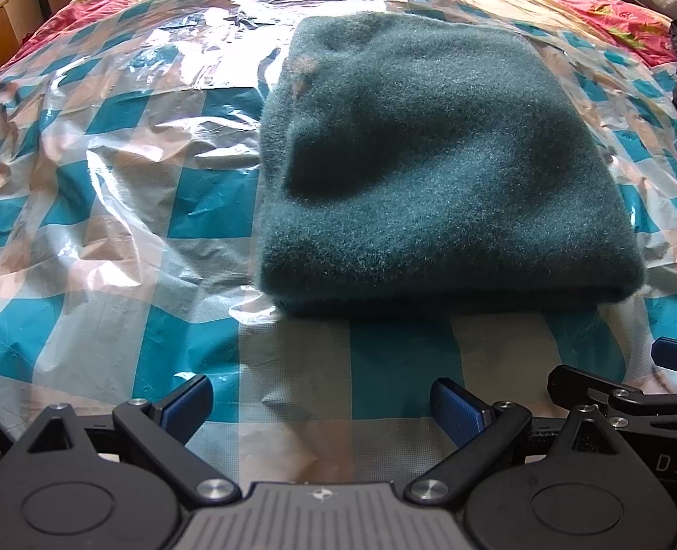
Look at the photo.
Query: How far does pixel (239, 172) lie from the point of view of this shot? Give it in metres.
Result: 0.234m
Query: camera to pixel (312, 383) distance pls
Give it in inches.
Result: 6.6in
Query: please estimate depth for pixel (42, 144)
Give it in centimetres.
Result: 22.9cm
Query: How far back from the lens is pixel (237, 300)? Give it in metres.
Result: 0.190m
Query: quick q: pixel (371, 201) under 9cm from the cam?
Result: No
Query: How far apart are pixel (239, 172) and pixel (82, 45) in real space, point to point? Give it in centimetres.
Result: 48.0cm
